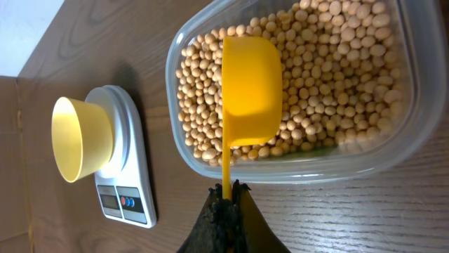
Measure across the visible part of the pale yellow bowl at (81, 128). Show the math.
True span ~ 9.9 cm
Opposite edges: (80, 101), (84, 176)
Apparent span = sqrt((84 - 80)**2 + (176 - 101)**2) = 75 px
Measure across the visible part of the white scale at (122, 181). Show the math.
True span ~ 21.7 cm
Opposite edges: (107, 85), (129, 224)
Apparent span = sqrt((129 - 107)**2 + (224 - 85)**2) = 141 px
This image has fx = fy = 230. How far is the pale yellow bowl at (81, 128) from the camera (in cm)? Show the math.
Depth = focal length * true span / apparent span = 230 * 9.9 / 75 = 30.4 cm
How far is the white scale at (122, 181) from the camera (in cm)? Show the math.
Depth = focal length * true span / apparent span = 230 * 21.7 / 141 = 35.4 cm
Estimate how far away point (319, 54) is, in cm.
14.1
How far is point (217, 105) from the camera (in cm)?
16.6
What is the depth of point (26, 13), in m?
0.551
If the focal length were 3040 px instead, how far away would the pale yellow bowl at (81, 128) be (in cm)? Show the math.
Depth = focal length * true span / apparent span = 3040 * 9.9 / 75 = 401.3 cm
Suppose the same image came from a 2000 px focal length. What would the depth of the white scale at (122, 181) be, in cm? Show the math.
Depth = focal length * true span / apparent span = 2000 * 21.7 / 141 = 307.8 cm
